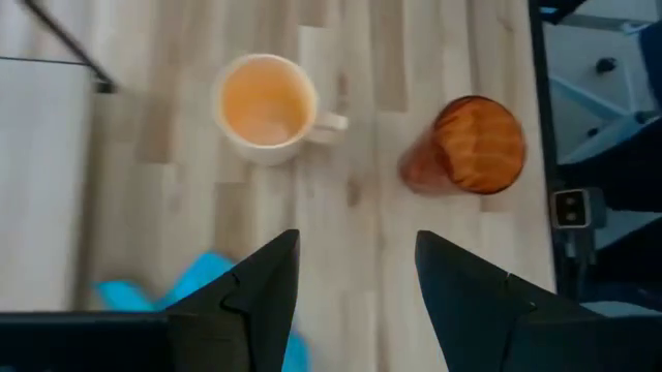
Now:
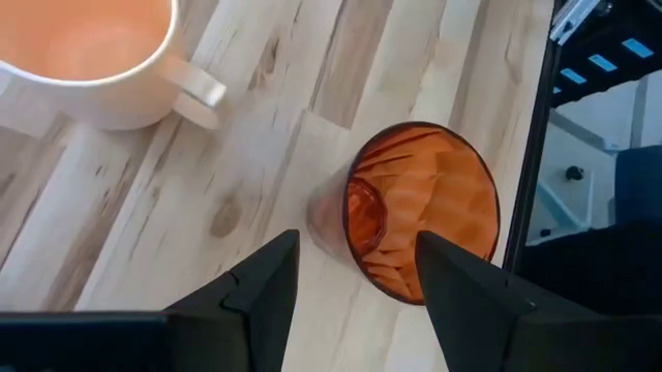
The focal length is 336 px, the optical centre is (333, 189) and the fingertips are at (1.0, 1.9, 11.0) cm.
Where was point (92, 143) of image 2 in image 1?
[268, 176]
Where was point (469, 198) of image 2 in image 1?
[502, 131]
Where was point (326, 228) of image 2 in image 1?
[424, 173]
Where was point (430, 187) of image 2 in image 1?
[474, 132]
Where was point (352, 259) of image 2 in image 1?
[449, 184]
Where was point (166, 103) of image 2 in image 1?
[307, 138]
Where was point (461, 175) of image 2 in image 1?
[492, 119]
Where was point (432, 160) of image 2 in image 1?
[470, 116]
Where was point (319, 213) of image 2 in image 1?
[413, 170]
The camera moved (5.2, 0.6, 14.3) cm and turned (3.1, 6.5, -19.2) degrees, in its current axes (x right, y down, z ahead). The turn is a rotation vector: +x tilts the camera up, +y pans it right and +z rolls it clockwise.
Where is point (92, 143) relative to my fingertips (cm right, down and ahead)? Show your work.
In image 1: (268, 176)
Lens distortion: small
With the camera's turn undone = (268, 176) rotated by (-3.1, -6.5, 19.2) degrees = (233, 166)
Shift in x = 233 - 92 = 141 px
Pixels from centre = 233 - 333 = -100 px
Depth = (focal length * move right - pixels from centre * move ahead) / shift = (336 * 5.2 - (-100) * 14.3) / 141 = (1747.2 - (-1430)) / 141 = 3177.2 / 141 = 22.5 cm
Right of the camera ~ -16.3 cm
Down from the camera ~ -3.1 cm
Offset = (right, down, depth) - fingertips = (-16.3, -3.1, 22.5) - (1.0, 1.9, 11.0) = (-17.3, -5.0, 11.5) cm
Between the fingers? no
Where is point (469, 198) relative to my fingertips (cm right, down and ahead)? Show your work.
In image 1: (502, 131)
Lens distortion: small
With the camera's turn undone = (502, 131) rotated by (-3.1, -6.5, 19.2) degrees = (463, 201)
Shift in x = 463 - 469 = -6 px, too small to triangulate
Depth by eye ~ 18.9 cm
Right of the camera = (x - centre x) * depth / focal length = (469 - 333) * 18.9 / 336 = 7.6 cm
Down from the camera = (y - centre y) * depth / focal length = (198 - 189) * 18.9 / 336 = 0.5 cm
Offset = (right, down, depth) - fingertips = (7.6, 0.5, 18.9) - (1.0, 1.9, 11.0) = (6.6, -1.4, 7.9) cm
Between the fingers? no
